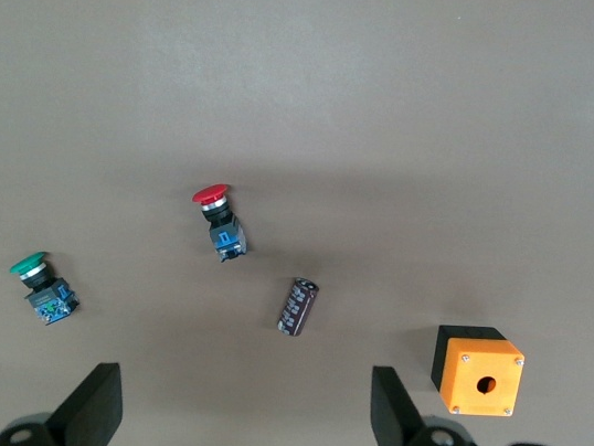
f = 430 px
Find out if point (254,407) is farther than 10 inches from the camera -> yes
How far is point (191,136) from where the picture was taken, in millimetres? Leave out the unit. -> 459
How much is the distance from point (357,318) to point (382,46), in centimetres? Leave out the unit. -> 30.8
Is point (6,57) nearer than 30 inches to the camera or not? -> yes
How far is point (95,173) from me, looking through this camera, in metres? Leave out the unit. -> 0.464
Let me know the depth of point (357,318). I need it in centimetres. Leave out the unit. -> 52.0
